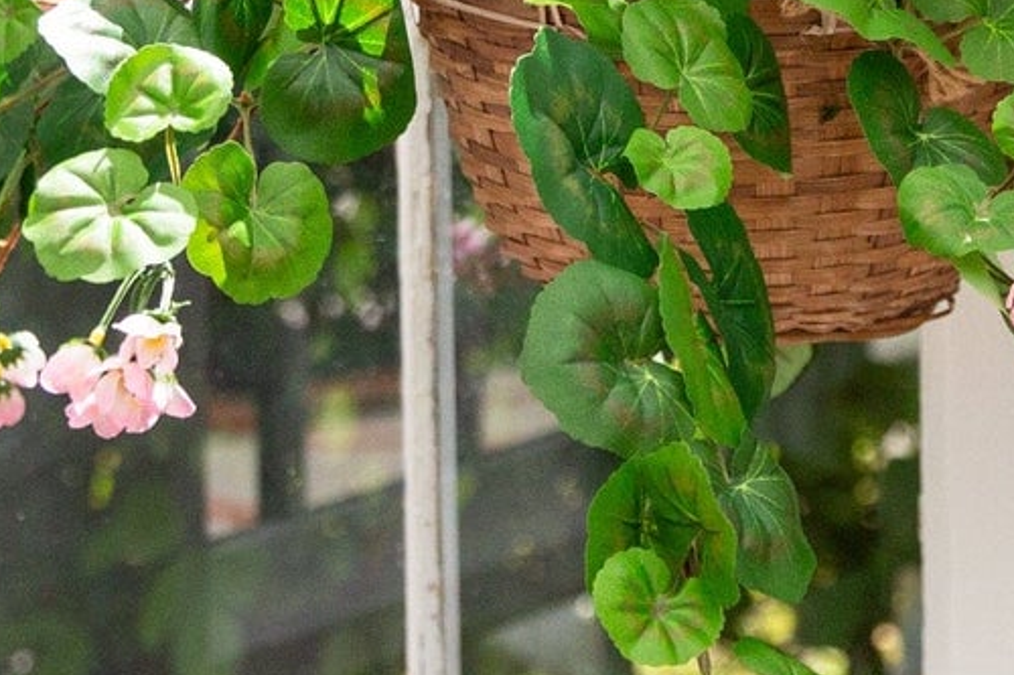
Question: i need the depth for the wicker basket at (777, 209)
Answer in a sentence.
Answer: The wicker basket at (777, 209) sits about 1.99 meters away.

